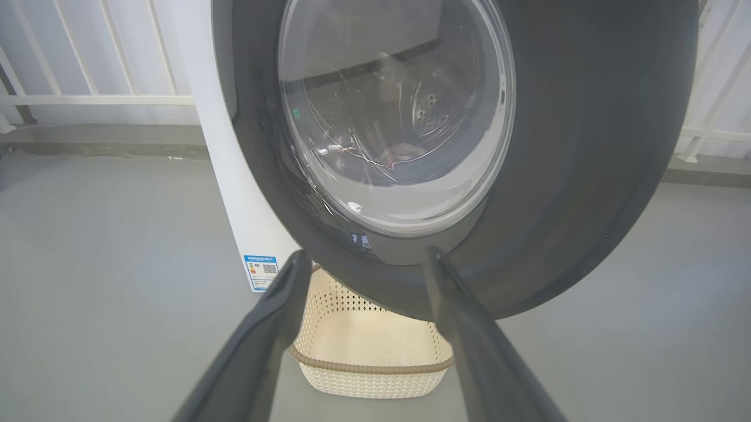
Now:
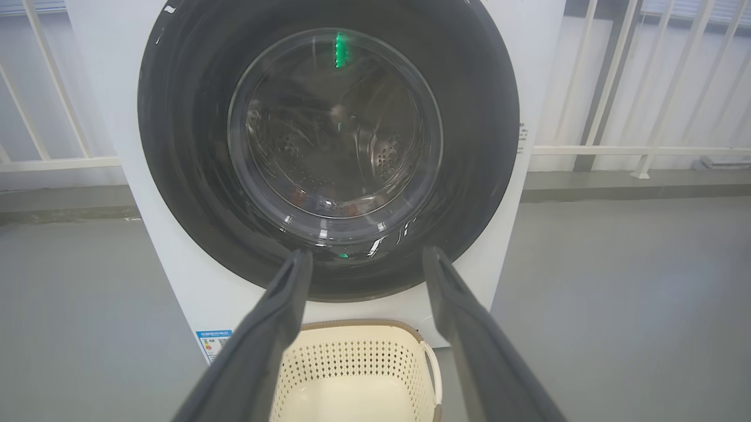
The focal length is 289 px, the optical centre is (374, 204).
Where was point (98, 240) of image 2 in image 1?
[144, 174]
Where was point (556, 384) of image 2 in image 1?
[572, 343]
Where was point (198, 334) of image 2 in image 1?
[245, 258]
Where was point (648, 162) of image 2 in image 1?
[698, 145]
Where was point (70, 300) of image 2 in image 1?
[122, 224]
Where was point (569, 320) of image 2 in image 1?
[592, 289]
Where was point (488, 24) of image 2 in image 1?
out of view
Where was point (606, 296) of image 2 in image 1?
[633, 272]
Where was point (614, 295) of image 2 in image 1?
[640, 272]
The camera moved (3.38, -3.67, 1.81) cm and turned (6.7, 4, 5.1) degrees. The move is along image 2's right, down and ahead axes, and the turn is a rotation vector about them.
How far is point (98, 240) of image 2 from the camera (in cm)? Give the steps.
Same point in image 1: (144, 174)
Lens distortion: too large to triangulate
Depth ≈ 90.7 cm
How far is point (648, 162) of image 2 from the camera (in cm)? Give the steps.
Same point in image 1: (698, 145)
Lens distortion: too large to triangulate
Depth ≈ 123.9 cm
